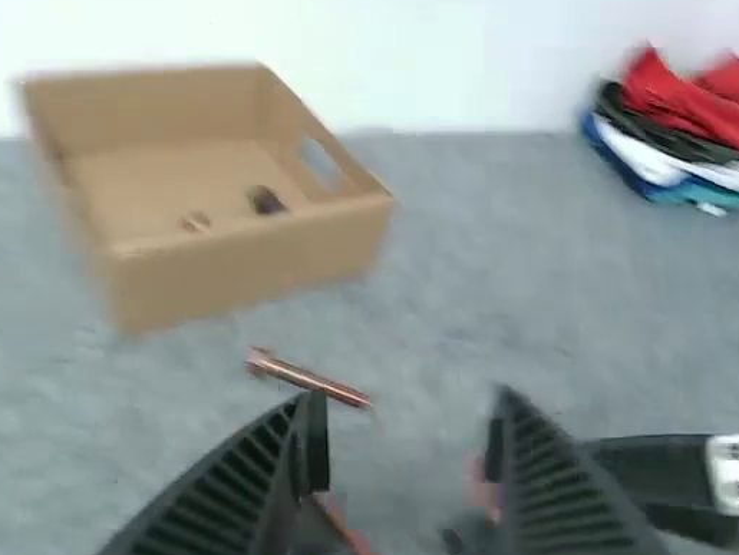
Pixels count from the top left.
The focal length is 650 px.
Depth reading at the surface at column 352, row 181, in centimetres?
47.6

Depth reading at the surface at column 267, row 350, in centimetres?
38.4

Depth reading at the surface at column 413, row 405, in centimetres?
39.9

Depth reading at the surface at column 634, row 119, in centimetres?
68.1

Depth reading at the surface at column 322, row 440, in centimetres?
11.7

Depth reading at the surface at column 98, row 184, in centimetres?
47.3

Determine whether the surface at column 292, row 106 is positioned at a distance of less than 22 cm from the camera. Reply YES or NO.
NO.

